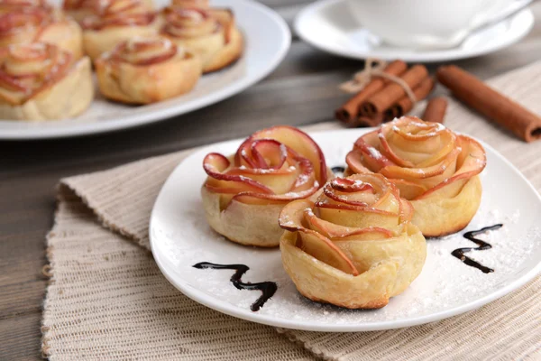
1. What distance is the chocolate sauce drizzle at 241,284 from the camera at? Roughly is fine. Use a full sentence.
From the lens, the chocolate sauce drizzle at 241,284 is about 46 cm away.
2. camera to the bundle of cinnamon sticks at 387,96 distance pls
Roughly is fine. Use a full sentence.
The camera's distance to the bundle of cinnamon sticks at 387,96 comes out to 66 cm.
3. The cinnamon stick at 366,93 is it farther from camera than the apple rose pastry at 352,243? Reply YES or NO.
YES.
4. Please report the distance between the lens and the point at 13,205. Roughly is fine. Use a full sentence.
Looking through the camera, the point at 13,205 is about 59 cm away.
